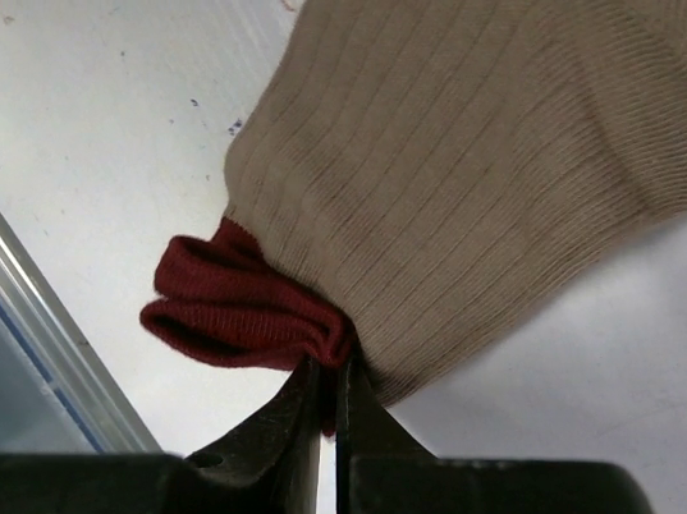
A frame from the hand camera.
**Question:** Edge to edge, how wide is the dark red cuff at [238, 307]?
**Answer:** 3.2cm

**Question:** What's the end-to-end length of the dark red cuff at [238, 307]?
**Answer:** 4.8cm

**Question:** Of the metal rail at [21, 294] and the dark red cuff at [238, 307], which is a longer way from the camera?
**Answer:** the metal rail

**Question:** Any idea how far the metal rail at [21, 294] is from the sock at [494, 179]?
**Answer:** 28.6cm

